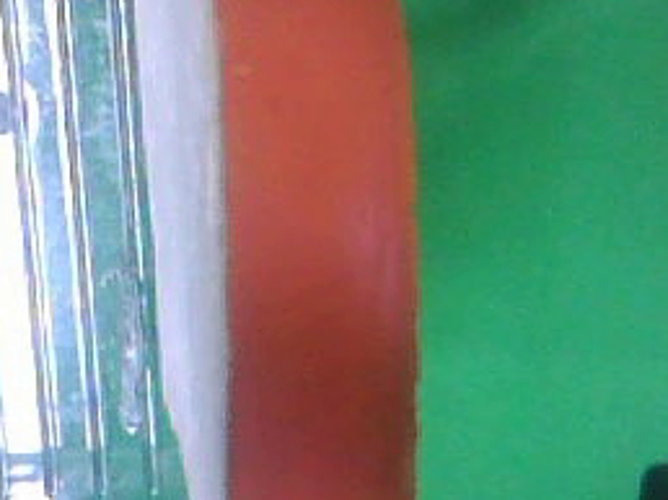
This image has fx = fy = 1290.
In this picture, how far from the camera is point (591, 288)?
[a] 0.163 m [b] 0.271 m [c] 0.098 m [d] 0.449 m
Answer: b
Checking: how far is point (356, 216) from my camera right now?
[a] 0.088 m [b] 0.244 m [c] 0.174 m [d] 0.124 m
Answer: d
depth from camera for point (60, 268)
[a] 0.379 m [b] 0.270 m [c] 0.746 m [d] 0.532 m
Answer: b
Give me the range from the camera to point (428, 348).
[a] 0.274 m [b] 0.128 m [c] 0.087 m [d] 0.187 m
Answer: a
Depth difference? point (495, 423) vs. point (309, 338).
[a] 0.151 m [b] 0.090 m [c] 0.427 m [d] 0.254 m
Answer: a
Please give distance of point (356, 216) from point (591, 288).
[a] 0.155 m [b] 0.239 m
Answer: a
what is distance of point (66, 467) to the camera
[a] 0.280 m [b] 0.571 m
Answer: a
